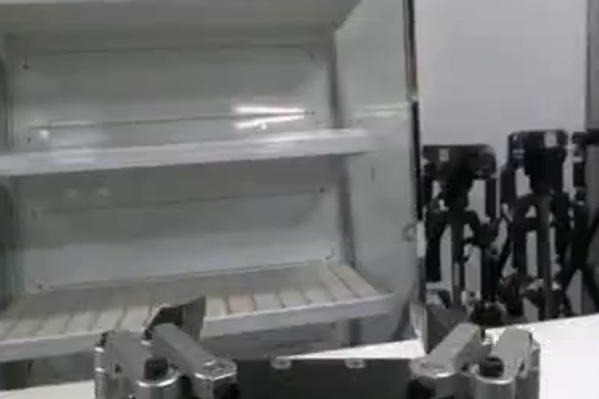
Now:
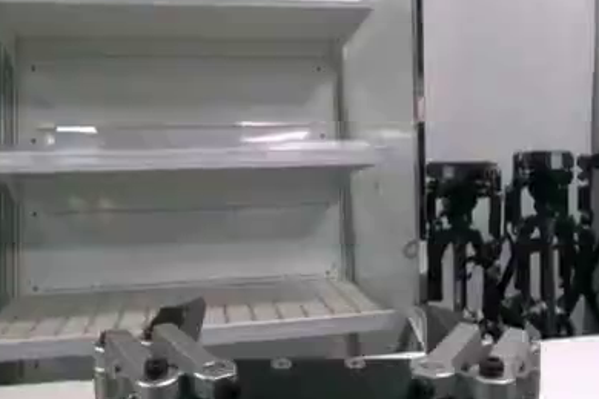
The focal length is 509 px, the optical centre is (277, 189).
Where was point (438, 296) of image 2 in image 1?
[437, 278]
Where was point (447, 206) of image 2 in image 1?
[444, 188]
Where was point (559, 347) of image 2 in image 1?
[558, 330]
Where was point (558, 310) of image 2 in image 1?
[555, 286]
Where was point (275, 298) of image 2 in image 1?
[276, 287]
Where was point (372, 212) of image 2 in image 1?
[369, 198]
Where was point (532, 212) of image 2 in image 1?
[527, 191]
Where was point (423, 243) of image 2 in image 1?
[420, 225]
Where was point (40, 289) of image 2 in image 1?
[44, 287]
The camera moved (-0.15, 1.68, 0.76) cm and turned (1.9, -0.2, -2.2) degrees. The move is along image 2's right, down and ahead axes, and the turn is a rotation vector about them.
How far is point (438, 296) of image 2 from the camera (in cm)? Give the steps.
In image 1: (437, 278)
Lens distortion: small
With the camera's turn undone = (437, 278) rotated by (-1.9, 0.2, 2.2) degrees = (436, 302)
Shift in y = 302 − 296 = 6 px, too small to triangulate
Depth by eye ≈ 140.8 cm
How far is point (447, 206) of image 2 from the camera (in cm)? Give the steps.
In image 1: (444, 188)
Lens distortion: small
With the camera's turn undone = (444, 188) rotated by (-1.9, 0.2, 2.2) degrees = (446, 211)
Shift in y = 211 − 206 = 5 px, too small to triangulate
Depth by eye ≈ 131.1 cm
